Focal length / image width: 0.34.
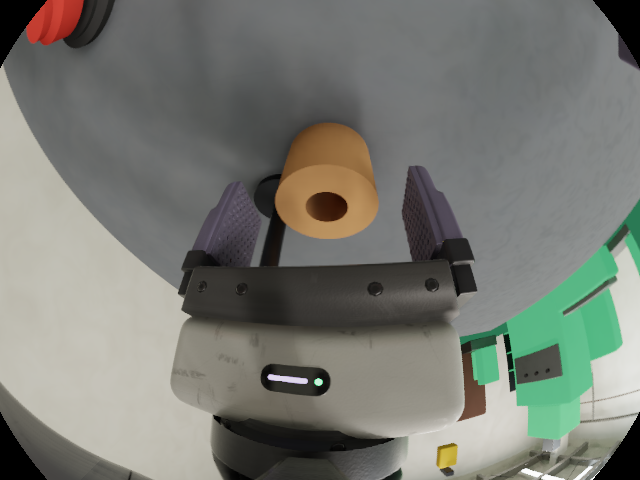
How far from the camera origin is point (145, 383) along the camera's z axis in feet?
4.778

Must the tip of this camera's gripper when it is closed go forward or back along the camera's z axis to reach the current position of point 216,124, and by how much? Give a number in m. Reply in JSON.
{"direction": "forward", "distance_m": 0.022}

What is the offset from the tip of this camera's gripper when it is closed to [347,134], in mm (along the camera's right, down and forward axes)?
(16, -49, 15)

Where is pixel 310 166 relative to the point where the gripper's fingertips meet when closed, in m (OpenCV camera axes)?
(-0.008, -0.014, -0.012)

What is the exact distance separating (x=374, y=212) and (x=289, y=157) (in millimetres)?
69

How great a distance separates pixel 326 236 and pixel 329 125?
0.085 meters

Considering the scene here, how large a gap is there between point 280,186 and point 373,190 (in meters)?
0.056

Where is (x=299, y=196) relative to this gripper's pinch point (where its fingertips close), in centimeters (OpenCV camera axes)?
(-1.6, -0.1, 0.7)

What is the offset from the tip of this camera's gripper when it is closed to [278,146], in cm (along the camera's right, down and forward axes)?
(-3.8, -5.2, 4.1)

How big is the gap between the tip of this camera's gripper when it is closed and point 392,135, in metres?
0.083

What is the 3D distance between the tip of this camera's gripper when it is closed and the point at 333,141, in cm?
3.8

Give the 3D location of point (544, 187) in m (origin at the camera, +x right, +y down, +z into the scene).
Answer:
(0.274, -0.064, 0.160)

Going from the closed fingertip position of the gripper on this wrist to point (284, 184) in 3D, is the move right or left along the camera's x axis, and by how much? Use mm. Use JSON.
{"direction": "left", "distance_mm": 25}

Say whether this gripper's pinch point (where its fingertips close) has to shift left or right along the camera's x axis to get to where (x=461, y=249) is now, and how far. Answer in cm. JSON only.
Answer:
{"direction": "right", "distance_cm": 4.9}

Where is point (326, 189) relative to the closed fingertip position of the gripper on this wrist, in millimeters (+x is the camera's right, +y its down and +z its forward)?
(1, -4, 1)

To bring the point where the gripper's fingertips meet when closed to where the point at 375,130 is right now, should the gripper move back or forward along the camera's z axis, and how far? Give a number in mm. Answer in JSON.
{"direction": "forward", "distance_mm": 24}

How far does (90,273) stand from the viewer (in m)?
1.134

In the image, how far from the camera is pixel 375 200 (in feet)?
0.440

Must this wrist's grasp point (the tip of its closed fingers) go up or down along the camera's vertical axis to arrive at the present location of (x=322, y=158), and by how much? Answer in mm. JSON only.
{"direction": "up", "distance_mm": 20}

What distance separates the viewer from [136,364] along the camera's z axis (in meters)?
1.432
